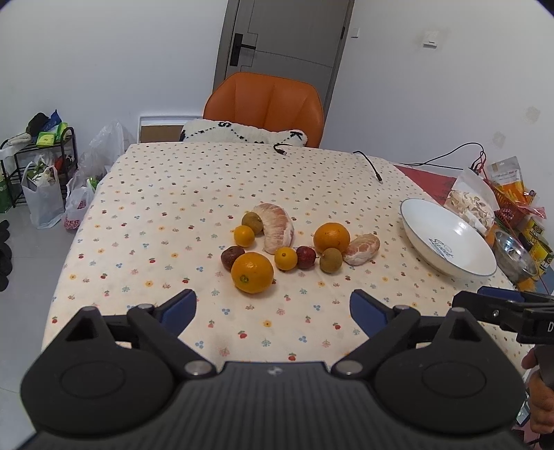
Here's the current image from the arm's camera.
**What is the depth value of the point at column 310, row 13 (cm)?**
around 131.6 centimeters

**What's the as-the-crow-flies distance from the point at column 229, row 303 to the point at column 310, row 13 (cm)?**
around 195.4 centimeters

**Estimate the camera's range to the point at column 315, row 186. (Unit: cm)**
around 47.2 centimeters

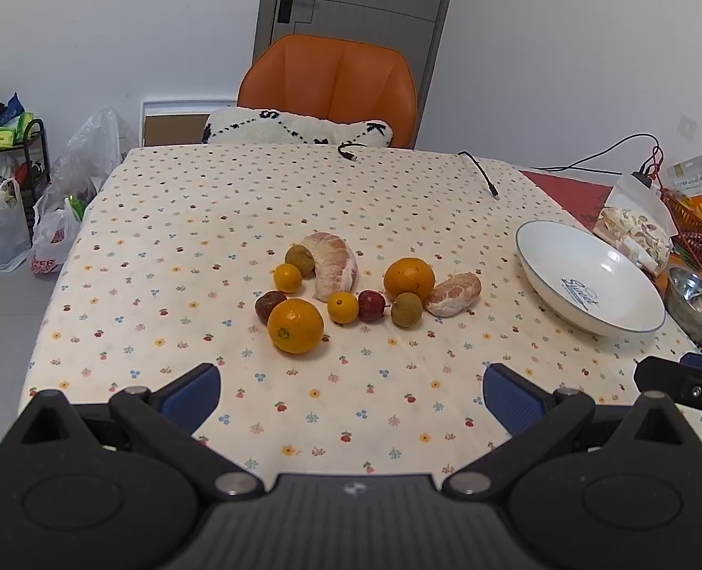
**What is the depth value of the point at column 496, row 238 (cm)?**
around 49.0 centimeters

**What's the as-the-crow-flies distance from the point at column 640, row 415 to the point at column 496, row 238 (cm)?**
around 44.5 centimeters

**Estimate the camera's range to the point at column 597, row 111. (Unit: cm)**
around 97.0 centimeters

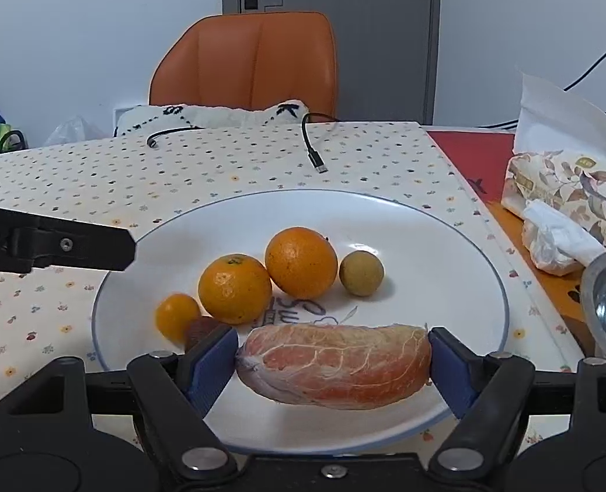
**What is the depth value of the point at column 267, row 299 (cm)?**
around 23.1 centimeters

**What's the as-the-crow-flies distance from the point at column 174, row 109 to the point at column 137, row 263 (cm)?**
around 78.1 centimeters

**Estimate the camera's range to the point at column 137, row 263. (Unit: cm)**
around 24.2 centimeters

